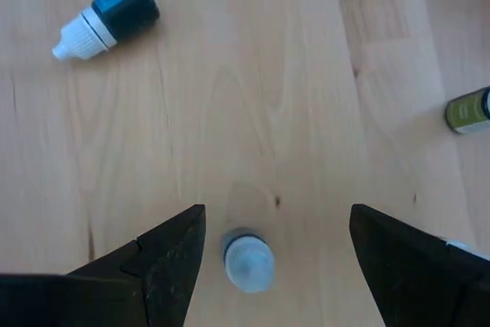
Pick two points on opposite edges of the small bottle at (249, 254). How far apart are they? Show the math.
True size ≈ 2.2 cm
Edges: (249, 232), (249, 292)
Size in pixels = 292 - 232 = 60 px
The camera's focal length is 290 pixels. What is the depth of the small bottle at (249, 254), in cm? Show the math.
Distance from the camera = focal length × true size / size in pixels = 290 × 2.2 / 60 = 10.6 cm
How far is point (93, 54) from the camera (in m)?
0.135
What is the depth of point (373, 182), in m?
0.152
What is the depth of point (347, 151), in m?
0.151
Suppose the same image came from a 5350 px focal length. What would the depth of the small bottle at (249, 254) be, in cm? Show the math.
Distance from the camera = focal length × true size / size in pixels = 5350 × 2.2 / 60 = 196.2 cm
